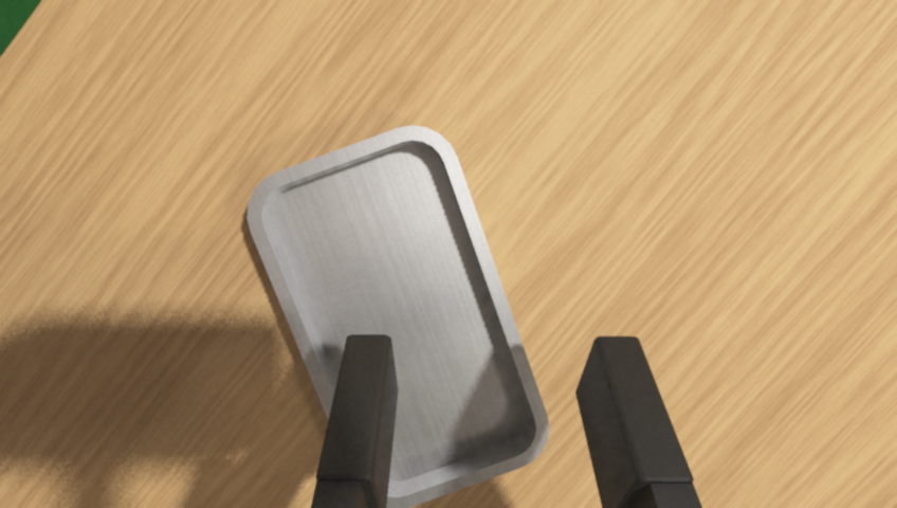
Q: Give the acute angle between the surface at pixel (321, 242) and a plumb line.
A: 90 deg.
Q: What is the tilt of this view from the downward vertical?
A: 7 deg.
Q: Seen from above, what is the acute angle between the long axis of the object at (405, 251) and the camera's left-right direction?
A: 70 deg.
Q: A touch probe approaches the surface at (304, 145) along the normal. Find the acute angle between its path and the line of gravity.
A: 0 deg.
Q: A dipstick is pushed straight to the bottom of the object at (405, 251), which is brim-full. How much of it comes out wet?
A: 0.8 cm.
